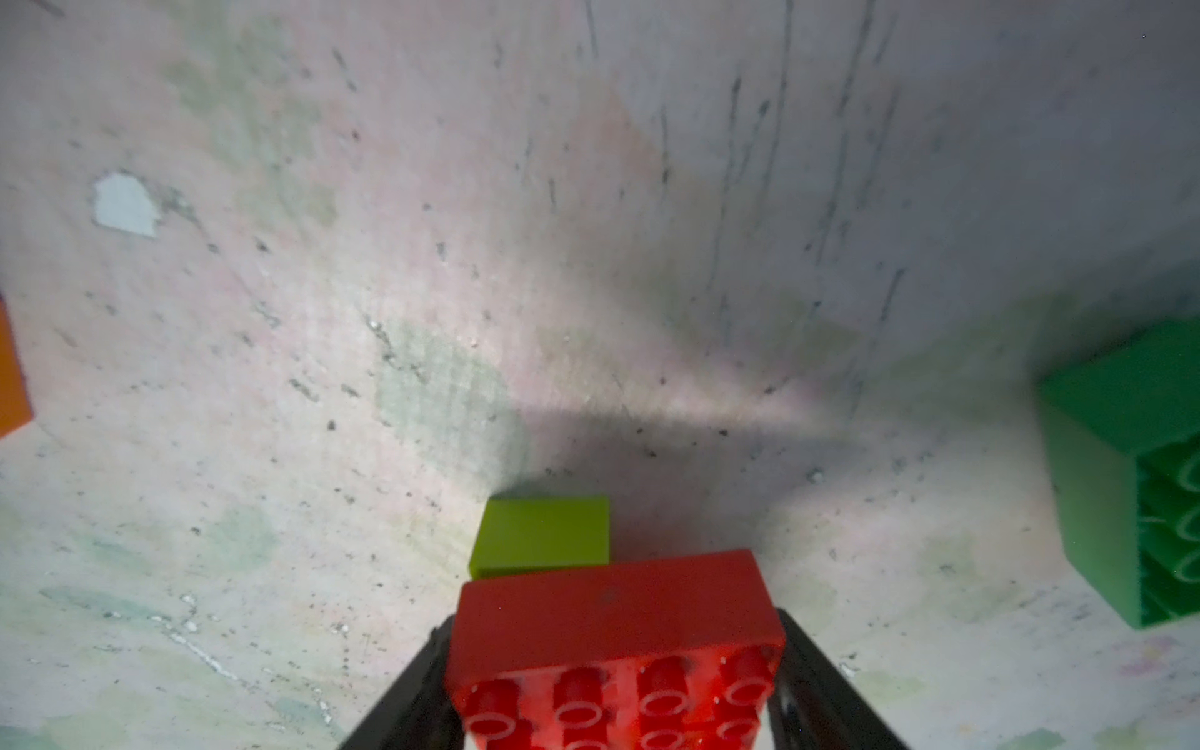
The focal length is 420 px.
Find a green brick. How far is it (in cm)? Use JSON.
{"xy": [539, 532], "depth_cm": 9.9}
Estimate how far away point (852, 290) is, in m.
0.078
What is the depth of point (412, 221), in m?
0.073
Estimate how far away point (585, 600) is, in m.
0.080
